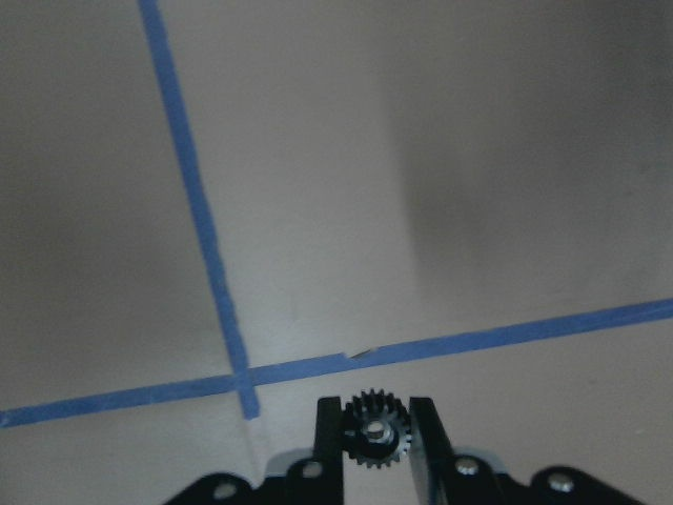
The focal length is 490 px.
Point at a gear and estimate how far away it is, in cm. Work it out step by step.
Pixel: (376, 426)
Edges: (377, 392), (377, 466)
Apparent span = 466 - 392 = 74 px
Actual span ~ 2.1 cm
Distance from the camera = focal length * actual span / apparent span = 490 * 2.1 / 74 = 13.9 cm
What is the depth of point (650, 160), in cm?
22.2
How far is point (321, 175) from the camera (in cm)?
23.3
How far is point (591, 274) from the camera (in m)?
0.233
